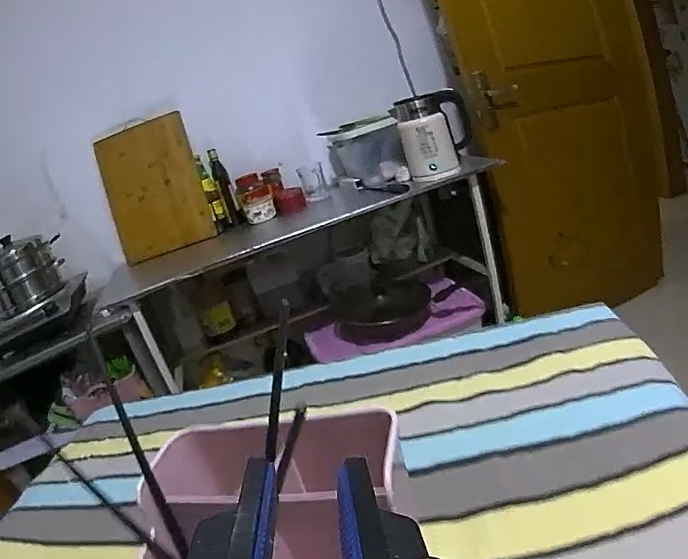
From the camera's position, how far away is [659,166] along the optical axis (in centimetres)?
272.6

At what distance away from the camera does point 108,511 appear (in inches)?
17.43

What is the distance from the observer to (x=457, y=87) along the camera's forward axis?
71.18 inches

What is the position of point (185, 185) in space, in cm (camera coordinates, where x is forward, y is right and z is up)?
(155.3, -49.5, 30.9)

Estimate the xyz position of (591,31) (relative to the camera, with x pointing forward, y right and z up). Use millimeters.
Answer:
(1529, 896, 915)

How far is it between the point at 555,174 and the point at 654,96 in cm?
176.2

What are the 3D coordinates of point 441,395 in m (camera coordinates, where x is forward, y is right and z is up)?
(0.502, 0.100, -0.115)

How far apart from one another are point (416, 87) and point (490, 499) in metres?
1.67

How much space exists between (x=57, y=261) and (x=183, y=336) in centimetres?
47.0

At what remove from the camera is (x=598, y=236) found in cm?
173.5

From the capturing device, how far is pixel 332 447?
280 mm

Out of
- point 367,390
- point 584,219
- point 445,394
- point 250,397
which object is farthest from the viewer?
point 584,219

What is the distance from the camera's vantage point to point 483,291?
159.5 cm

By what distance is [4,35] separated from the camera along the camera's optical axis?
131.6 centimetres

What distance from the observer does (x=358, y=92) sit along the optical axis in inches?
67.21

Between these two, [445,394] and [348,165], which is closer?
[445,394]

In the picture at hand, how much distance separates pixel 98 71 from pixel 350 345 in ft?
4.00

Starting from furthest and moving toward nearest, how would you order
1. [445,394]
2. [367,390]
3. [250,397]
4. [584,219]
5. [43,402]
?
[584,219] > [43,402] > [250,397] > [367,390] > [445,394]

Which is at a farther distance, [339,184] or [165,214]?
[339,184]

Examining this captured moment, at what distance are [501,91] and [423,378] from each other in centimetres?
122.3

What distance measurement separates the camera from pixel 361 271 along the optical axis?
5.533ft

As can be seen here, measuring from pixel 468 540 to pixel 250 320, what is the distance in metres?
1.40

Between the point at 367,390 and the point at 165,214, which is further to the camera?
the point at 165,214
